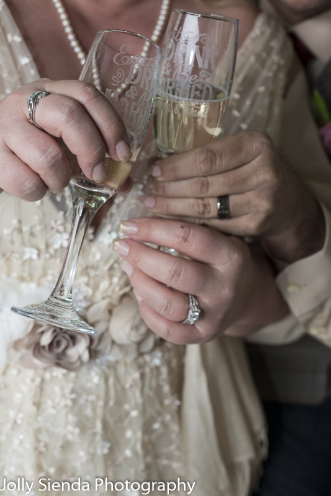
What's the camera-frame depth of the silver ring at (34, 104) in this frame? 0.333 metres
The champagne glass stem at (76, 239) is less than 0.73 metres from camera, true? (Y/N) Y
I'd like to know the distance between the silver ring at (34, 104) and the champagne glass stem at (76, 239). 0.102 metres
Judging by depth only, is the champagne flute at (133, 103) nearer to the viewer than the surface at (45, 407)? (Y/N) Y
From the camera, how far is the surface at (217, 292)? 0.448 metres
